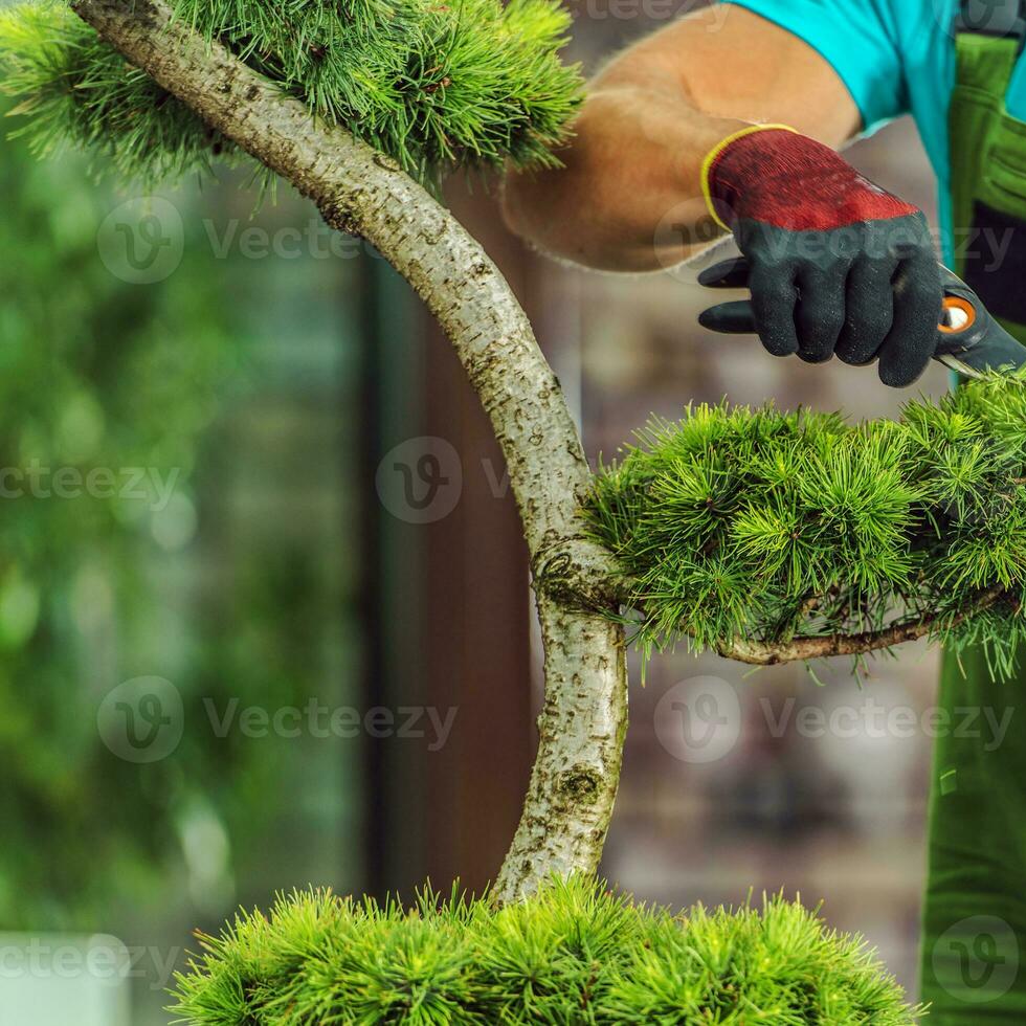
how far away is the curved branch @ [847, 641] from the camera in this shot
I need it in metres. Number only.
1.085
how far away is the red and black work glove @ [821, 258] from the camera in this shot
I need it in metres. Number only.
1.141
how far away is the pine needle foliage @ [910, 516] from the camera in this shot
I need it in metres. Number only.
1.040
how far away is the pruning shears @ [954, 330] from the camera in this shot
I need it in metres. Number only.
1.150
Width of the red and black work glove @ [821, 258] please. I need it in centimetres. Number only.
11.5
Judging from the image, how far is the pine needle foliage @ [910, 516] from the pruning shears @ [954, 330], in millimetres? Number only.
149
